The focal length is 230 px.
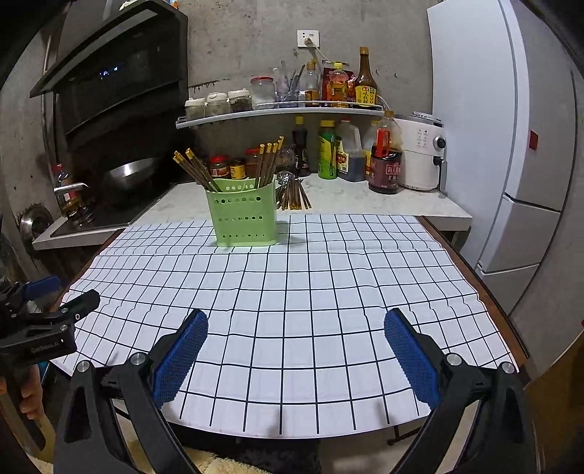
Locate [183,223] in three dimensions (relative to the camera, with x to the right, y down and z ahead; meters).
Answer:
(-0.325, -0.076, 0.594)

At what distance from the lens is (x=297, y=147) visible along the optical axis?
838 millimetres

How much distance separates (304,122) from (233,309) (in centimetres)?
77.2

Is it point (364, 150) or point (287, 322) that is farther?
point (364, 150)

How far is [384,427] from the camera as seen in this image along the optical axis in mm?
175

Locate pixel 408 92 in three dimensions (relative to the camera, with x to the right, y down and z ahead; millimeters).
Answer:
(496, -688, 708)

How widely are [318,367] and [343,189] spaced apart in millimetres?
647

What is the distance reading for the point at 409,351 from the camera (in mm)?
80

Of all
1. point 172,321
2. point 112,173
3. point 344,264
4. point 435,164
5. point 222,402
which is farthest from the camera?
point 112,173

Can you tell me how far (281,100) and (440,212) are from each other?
0.679 m

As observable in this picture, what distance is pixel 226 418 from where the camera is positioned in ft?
0.629

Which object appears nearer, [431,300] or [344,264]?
[431,300]

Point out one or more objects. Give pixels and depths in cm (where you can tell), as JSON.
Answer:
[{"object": "black hood", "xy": [120, 76]}, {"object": "dark jar", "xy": [385, 169], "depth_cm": 68.0}, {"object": "marble counter", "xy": [364, 202], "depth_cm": 67.0}, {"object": "white fridge", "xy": [482, 145]}, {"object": "shelf", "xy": [277, 113]}, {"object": "white air fryer", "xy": [420, 153], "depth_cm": 67.2}]

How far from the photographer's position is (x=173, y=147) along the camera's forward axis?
0.831m

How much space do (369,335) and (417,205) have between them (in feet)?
1.814

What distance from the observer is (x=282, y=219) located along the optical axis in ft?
1.907

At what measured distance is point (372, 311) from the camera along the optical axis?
12.54 inches

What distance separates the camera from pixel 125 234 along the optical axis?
0.557 m
